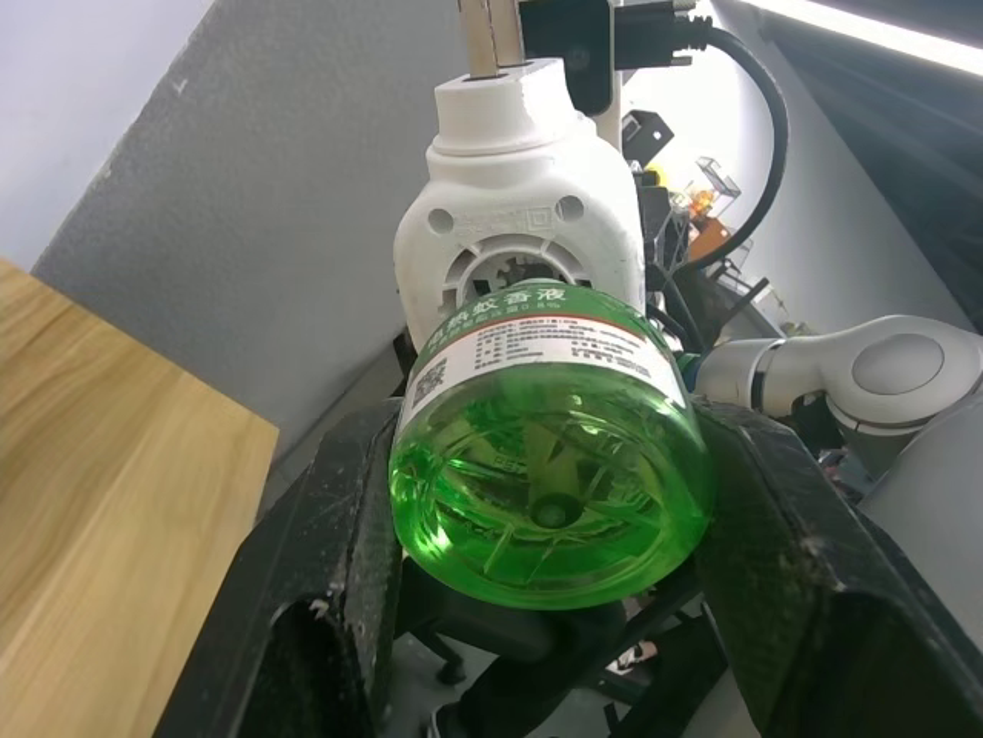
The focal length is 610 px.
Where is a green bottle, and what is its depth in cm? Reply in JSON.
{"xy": [550, 475], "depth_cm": 8.1}
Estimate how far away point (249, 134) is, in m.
0.665
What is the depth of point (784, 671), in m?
0.065
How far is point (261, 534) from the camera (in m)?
0.064
